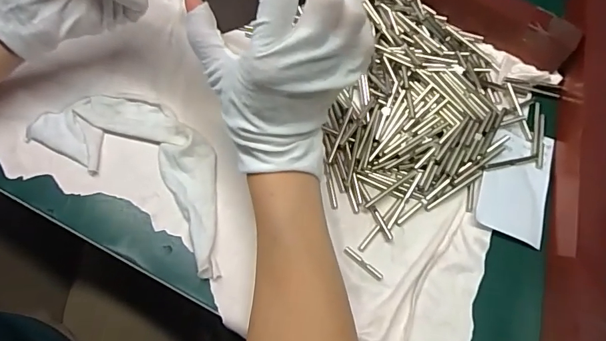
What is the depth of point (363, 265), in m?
0.326
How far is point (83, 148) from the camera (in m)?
0.335
